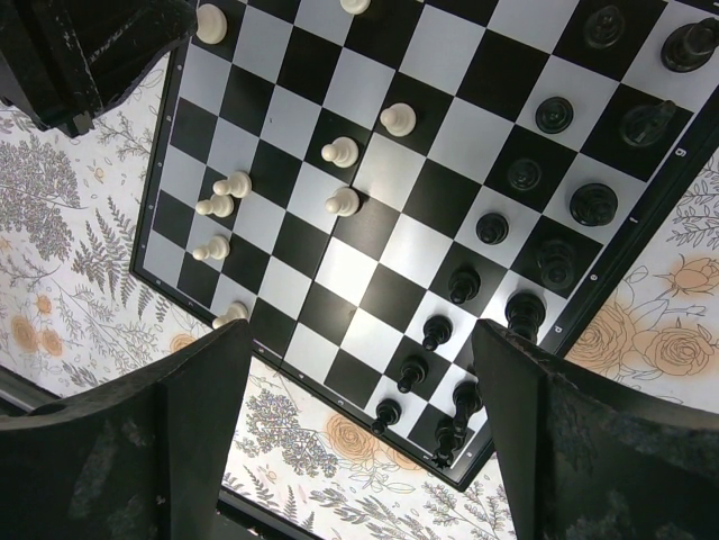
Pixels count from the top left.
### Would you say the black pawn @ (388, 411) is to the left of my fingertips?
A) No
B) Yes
A) No

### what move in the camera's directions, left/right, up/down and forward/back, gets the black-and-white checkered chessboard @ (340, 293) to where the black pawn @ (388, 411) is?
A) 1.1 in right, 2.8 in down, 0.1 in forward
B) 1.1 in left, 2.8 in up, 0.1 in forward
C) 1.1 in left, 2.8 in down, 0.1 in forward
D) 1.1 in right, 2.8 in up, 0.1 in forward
A) 1.1 in right, 2.8 in down, 0.1 in forward

